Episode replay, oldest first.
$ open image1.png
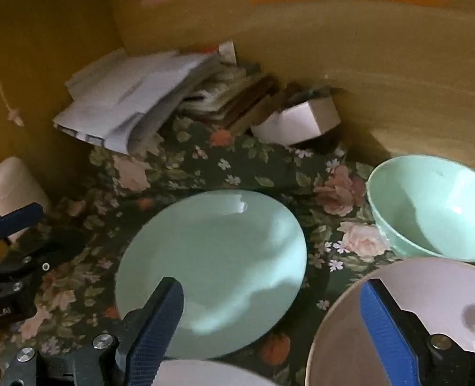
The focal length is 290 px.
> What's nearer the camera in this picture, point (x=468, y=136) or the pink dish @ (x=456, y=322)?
the pink dish @ (x=456, y=322)
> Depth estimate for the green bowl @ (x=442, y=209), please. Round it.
25 cm
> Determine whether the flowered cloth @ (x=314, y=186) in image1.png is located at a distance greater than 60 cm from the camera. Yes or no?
no
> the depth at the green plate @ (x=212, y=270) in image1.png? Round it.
26 cm
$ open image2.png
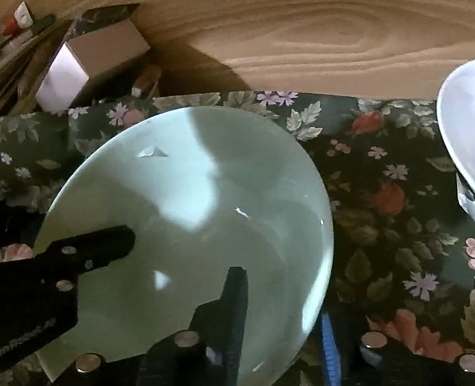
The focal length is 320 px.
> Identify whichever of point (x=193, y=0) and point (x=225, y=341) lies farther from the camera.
point (x=193, y=0)
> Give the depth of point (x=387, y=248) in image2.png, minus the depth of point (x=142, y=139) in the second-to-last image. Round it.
-11 cm
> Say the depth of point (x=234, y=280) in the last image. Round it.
11 cm
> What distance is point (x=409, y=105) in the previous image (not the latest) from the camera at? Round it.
25 cm
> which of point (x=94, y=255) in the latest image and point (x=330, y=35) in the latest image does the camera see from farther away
point (x=330, y=35) in the latest image
